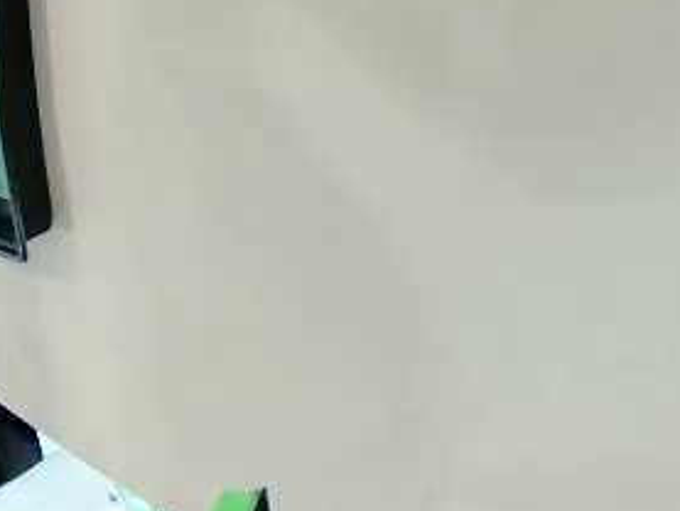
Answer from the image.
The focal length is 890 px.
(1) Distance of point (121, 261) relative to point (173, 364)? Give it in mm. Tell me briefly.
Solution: The actual distance between point (173, 364) and point (121, 261) is close to 65 mm.
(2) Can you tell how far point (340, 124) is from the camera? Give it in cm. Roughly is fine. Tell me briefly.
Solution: Point (340, 124) is at a depth of 34 cm.
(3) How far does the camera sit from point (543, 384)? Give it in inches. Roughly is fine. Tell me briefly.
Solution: In camera coordinates, point (543, 384) has a depth of 12 in.
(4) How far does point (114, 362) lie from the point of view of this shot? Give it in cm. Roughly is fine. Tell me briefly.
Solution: The depth of point (114, 362) is 53 cm.
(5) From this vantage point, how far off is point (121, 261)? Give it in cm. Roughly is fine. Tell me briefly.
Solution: Along the camera's viewing axis, point (121, 261) is 49 cm out.
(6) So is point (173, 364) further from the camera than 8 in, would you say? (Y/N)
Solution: Y
